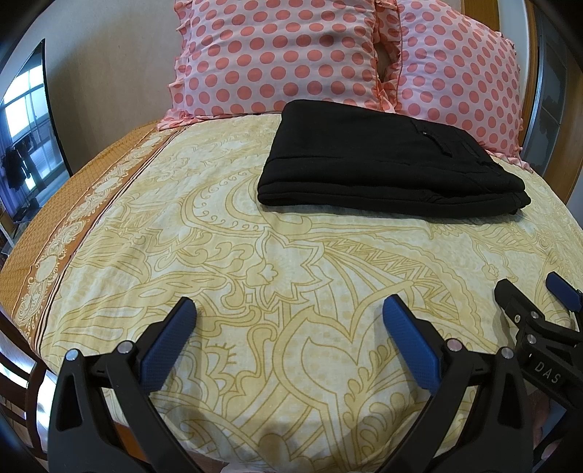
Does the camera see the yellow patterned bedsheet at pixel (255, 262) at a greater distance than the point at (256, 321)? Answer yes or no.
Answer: yes
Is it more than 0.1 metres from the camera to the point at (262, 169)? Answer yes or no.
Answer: yes
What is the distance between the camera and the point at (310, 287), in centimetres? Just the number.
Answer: 12
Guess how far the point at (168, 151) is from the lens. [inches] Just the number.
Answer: 11
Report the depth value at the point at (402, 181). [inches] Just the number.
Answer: 6
